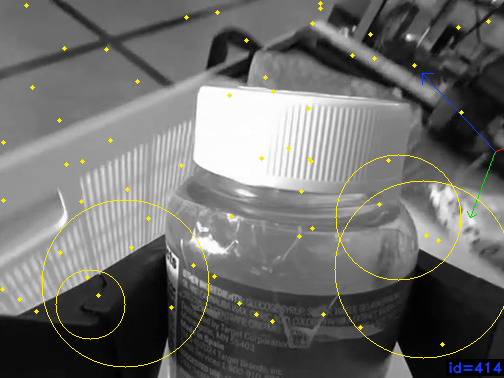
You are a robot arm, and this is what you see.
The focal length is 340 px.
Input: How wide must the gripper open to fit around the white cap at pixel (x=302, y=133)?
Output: Approximately 0.017 metres
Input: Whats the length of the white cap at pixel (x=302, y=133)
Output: Approximately 0.044 metres
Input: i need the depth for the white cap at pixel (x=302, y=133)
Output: Approximately 0.061 metres
